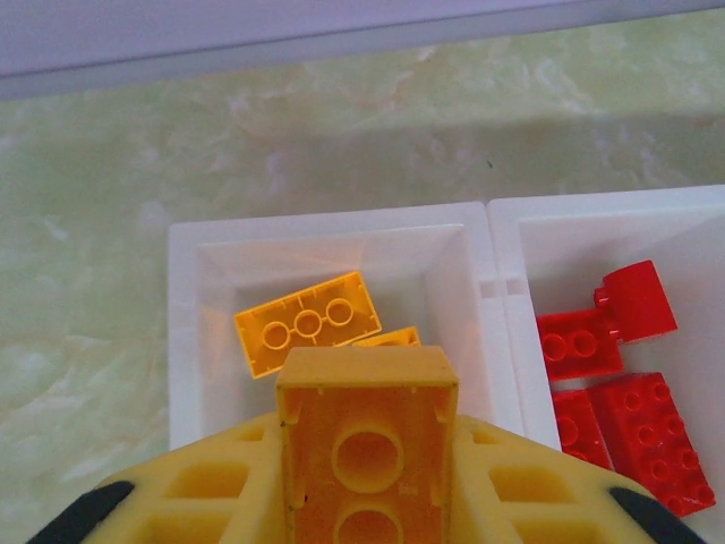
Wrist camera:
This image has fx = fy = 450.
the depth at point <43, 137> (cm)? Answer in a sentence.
The camera is separated from point <43, 137> by 25.0 cm.
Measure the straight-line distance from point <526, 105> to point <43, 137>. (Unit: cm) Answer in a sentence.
The vector from point <526, 105> to point <43, 137> has a length of 28.7 cm.
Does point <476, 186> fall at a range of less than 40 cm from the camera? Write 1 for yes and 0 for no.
1
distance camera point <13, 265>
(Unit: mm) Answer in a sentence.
Relative to the camera, point <13, 265> sits at a depth of 231 mm.
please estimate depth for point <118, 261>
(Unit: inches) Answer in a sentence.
From the lens, point <118, 261> is about 9.3 in away.
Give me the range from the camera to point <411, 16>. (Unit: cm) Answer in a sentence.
The camera sees point <411, 16> at a depth of 29.3 cm.
